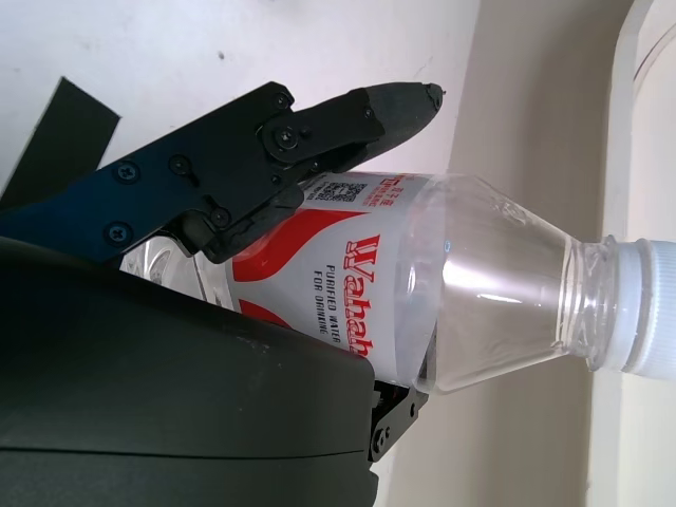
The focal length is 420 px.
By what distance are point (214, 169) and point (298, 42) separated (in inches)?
11.40

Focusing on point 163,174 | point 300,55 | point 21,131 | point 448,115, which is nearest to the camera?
point 163,174

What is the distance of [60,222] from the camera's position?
0.212 ft

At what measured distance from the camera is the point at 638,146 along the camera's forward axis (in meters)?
0.799

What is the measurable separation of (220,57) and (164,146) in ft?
0.699

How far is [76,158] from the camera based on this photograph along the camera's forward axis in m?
0.189

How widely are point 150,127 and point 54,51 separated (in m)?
0.052

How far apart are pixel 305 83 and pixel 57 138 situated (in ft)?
0.675

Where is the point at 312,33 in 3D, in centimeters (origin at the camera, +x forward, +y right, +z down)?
(34.1, -2.9, -18.3)

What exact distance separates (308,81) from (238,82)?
89 millimetres

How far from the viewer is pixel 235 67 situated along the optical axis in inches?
10.47

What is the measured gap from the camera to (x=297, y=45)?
324 millimetres

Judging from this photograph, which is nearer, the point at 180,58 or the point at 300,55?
the point at 180,58

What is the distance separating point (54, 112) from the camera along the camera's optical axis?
0.178 m

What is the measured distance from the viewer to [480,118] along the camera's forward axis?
86.8 centimetres

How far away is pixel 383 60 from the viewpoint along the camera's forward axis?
1.557ft

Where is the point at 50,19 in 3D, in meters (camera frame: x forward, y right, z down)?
(0.171, -0.123, -0.098)

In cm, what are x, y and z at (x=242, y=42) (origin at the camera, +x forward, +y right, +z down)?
(27.0, -6.8, -13.8)

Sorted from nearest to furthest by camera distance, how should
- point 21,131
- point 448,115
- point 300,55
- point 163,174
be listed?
point 163,174, point 21,131, point 300,55, point 448,115

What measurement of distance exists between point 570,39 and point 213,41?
970 mm

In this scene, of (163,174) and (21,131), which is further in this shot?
(21,131)

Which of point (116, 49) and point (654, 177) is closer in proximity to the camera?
point (116, 49)

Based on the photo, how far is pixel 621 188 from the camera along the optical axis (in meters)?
0.739
